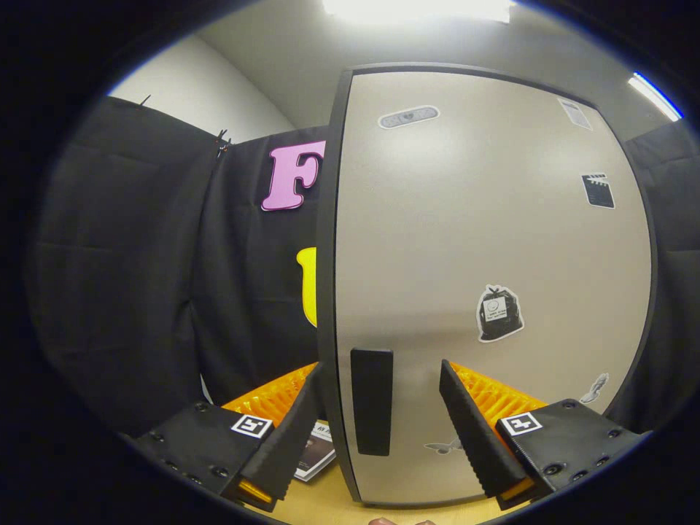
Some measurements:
the surface at x=488, y=373 distance from viewpoint: 15 centimeters
depth order the surface at x=549, y=278 vs the surface at x=456, y=407 - farther: The surface at x=549, y=278
the surface at x=243, y=379–the surface at x=549, y=278 distance: 117 centimeters
farther from camera (the surface at x=243, y=242 vs the surface at x=475, y=264): The surface at x=243, y=242
camera-to-surface at x=318, y=137 distance: 95 centimeters
the surface at x=456, y=407–the surface at x=243, y=242 distance: 100 centimeters
the surface at x=243, y=379 distance to camera: 89 centimeters
